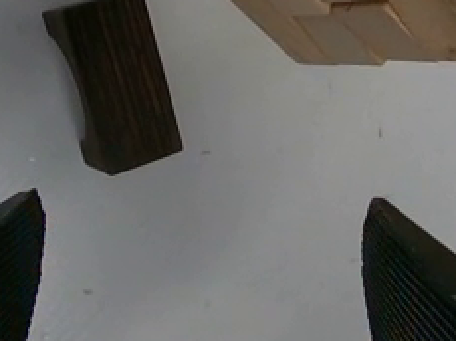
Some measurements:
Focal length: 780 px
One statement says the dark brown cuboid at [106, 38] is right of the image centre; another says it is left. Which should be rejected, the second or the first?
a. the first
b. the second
a. the first

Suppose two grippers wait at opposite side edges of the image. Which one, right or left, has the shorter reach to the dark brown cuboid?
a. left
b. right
a. left

